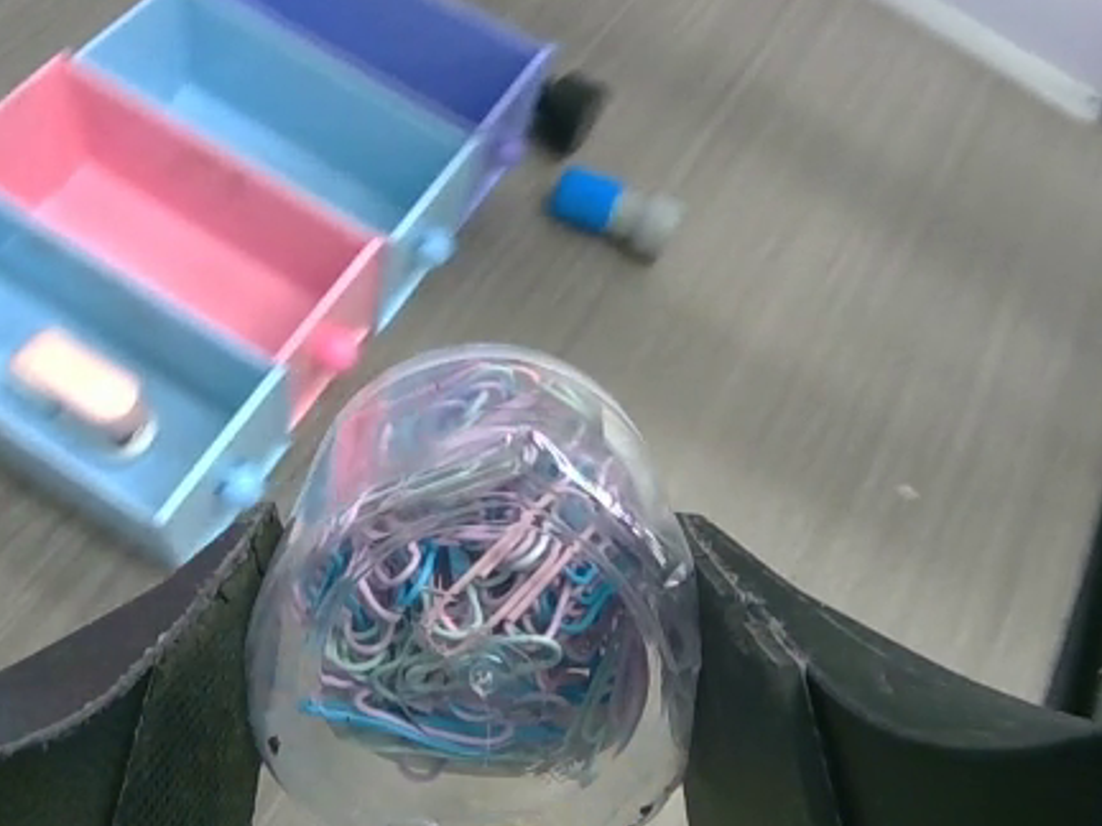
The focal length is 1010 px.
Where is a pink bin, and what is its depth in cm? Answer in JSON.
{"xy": [207, 233], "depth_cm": 48.3}
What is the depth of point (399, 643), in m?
0.11
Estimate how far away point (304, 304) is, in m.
0.48
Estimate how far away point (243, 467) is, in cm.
39.5
